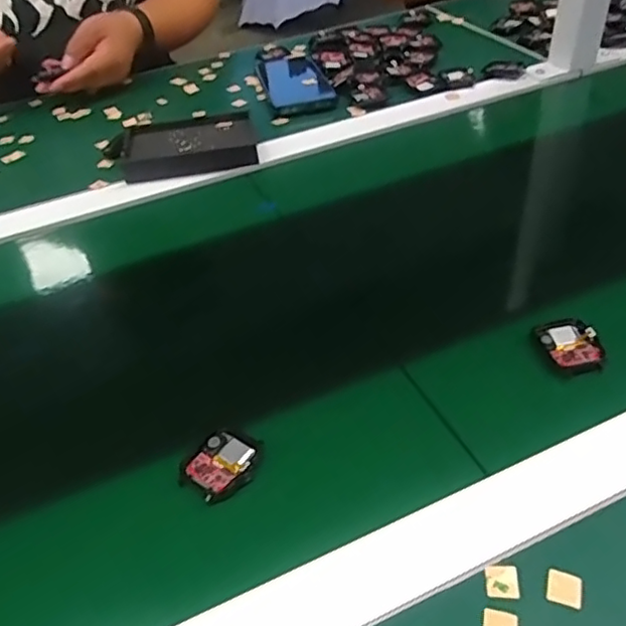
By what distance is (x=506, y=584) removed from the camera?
0.996 ft

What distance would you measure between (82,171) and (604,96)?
0.88 meters

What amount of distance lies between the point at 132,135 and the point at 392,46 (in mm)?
375

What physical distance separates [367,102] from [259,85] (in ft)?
0.52

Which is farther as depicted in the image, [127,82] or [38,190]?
[127,82]

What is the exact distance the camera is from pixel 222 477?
0.36m

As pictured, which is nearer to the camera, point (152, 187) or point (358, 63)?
point (152, 187)

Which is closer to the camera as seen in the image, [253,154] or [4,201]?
[253,154]

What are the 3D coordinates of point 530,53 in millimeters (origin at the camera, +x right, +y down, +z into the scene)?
(287, -341, 810)

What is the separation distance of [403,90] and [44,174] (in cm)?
43.9

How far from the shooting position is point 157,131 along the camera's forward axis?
68.8cm

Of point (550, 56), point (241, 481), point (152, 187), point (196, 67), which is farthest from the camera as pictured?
point (196, 67)

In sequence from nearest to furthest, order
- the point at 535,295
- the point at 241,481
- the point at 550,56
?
the point at 241,481
the point at 550,56
the point at 535,295

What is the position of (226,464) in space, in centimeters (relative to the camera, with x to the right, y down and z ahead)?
(-5.1, 8.9, 36.3)

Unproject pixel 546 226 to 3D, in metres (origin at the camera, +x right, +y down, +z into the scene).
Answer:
(0.345, -0.127, 0.907)

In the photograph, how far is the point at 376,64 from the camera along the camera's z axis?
797mm

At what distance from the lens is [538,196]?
89.0cm

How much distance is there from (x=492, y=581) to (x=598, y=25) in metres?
0.68

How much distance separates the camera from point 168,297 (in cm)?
75.2

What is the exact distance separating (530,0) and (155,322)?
2.341 feet

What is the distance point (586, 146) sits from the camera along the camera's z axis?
2.688 feet

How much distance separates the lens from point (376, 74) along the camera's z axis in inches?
30.55

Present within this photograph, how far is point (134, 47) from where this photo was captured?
33.00 inches
